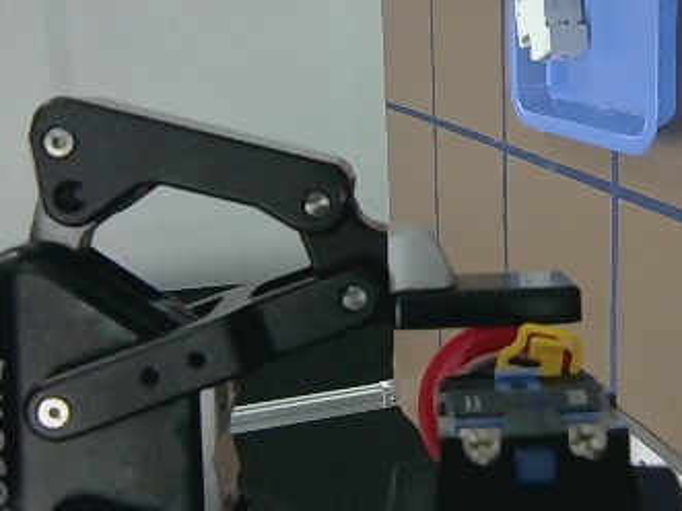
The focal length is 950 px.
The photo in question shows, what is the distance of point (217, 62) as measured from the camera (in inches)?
70.62

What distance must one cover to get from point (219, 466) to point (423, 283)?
0.052 meters

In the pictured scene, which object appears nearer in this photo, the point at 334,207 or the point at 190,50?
the point at 334,207

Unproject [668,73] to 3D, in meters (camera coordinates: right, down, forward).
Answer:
(0.224, -0.125, 0.627)

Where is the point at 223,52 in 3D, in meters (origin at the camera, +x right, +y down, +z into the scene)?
(-0.217, -0.377, 1.788)

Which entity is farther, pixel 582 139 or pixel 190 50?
pixel 190 50

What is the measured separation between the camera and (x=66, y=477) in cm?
18.6

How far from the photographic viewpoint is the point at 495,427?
0.480ft

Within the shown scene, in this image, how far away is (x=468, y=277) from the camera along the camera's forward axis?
0.192 m

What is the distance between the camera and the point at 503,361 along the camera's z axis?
6.87 inches

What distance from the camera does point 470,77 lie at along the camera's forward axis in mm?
1078

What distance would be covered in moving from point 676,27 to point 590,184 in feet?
0.692

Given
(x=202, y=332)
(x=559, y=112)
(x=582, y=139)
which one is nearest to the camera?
(x=202, y=332)

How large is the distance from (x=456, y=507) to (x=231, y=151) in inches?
3.03

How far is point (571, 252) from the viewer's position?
867mm

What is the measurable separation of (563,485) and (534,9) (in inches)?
27.54

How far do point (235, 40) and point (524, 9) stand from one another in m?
1.056

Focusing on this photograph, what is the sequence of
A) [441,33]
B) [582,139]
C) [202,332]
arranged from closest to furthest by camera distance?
[202,332]
[582,139]
[441,33]

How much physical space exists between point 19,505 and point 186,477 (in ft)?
0.099

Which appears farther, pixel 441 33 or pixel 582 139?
pixel 441 33

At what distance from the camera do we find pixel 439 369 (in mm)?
187

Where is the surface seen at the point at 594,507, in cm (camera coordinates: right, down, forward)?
(3.8, 3.8, 14.2)

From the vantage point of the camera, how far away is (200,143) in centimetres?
18.0
